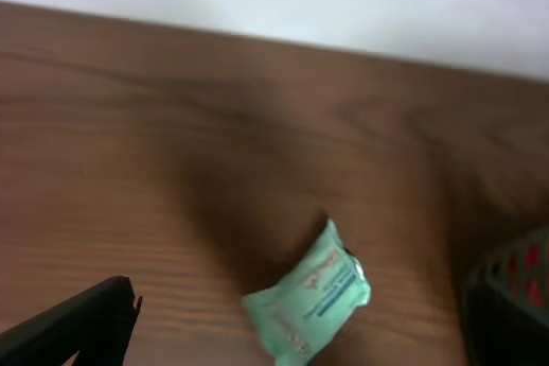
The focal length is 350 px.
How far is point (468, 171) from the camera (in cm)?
42.1
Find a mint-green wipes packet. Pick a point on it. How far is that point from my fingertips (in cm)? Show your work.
Where the fingertips would meet: at (298, 297), depth ≈ 9.5 cm
Mint-green wipes packet: at (300, 311), depth ≈ 29.0 cm
Forward = object depth − fingertip depth = 29.0 − 9.5 = 19.5 cm
Right of the fingertips ≈ 0.0 cm
Down from the fingertips ≈ 8.0 cm
Distance = √(forward² + right² + down²) = √(19.5² + 0.0² + 8.0²) = 21.1 cm
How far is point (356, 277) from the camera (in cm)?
31.5
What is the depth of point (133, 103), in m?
0.382
